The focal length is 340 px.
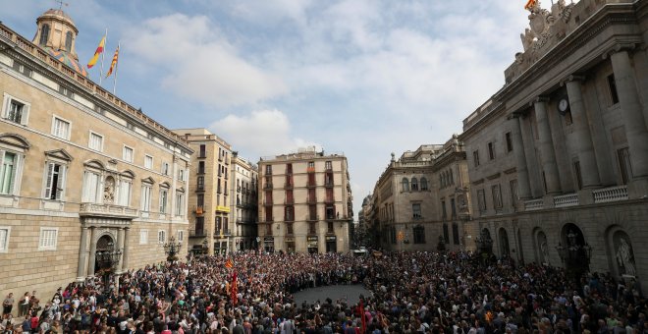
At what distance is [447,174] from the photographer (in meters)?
41.4

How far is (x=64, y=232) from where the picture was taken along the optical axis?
65.2 ft

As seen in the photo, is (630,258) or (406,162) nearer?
(630,258)

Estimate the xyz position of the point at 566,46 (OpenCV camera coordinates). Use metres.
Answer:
(13.19, -6.55, 18.69)

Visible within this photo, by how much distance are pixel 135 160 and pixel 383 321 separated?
79.2 feet

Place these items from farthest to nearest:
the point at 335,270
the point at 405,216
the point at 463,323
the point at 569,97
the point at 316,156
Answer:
the point at 316,156, the point at 405,216, the point at 335,270, the point at 569,97, the point at 463,323

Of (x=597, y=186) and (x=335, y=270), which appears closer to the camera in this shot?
(x=597, y=186)

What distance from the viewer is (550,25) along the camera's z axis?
69.8 ft

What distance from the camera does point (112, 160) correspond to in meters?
24.5

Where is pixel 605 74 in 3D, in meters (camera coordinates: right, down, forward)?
(14.57, -4.81, 17.77)

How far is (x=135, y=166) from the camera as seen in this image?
2733cm

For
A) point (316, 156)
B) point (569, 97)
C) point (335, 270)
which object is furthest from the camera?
point (316, 156)

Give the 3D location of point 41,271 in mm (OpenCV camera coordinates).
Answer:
(-14994, 5554, 18219)

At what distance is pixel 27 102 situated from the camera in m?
17.8

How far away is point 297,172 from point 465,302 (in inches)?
1628

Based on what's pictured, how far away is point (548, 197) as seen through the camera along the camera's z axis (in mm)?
20938

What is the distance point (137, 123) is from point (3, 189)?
482 inches

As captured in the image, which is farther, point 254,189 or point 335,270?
point 254,189

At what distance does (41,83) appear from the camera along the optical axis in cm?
1872

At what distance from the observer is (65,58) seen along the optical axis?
3469cm

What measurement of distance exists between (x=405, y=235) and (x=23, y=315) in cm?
3826

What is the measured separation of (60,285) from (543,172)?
3086 centimetres

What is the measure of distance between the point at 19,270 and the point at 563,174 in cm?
3041
